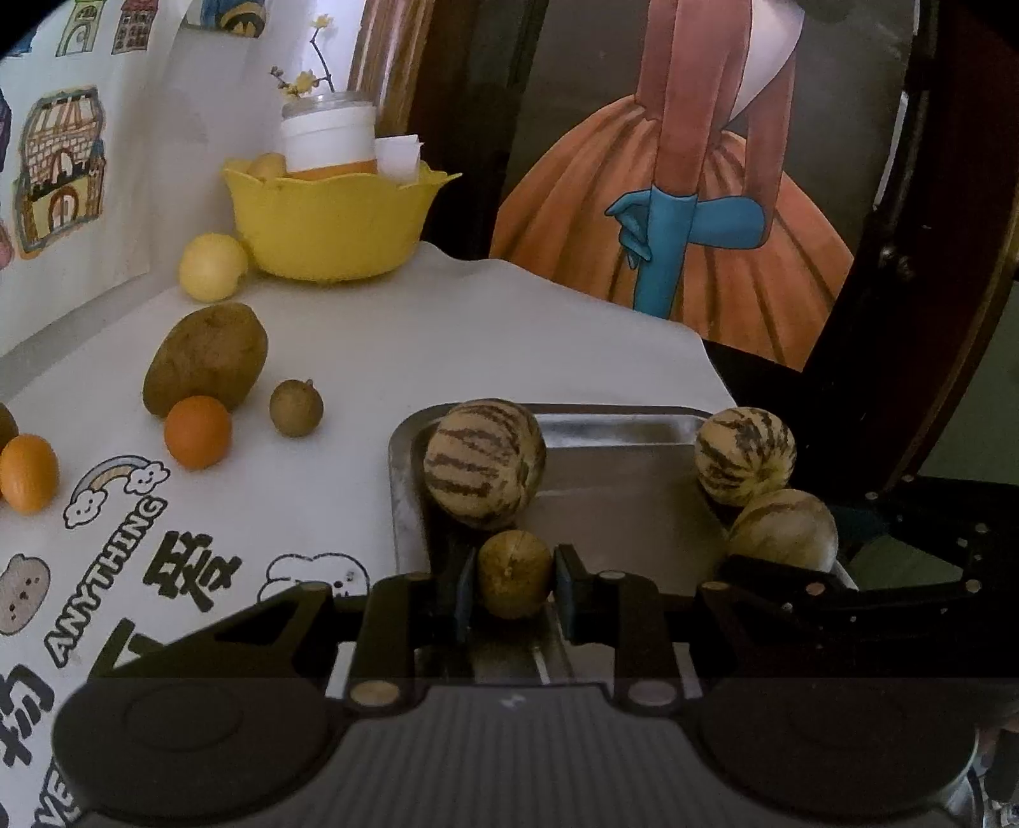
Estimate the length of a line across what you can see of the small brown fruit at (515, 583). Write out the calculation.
Real span ~ 2.9 cm
Endpoints: (515, 529), (515, 620)
Span in pixels = 620 - 529 = 91 px
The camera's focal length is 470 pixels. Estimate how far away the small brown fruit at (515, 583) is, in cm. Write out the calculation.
Distance = focal length * real span / span in pixels = 470 * 2.9 / 91 = 15.0 cm
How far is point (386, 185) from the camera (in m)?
0.303
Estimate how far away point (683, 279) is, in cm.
69.1
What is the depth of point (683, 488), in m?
0.239
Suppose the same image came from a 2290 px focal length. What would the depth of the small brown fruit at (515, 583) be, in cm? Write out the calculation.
Distance = focal length * real span / span in pixels = 2290 * 2.9 / 91 = 73.0 cm
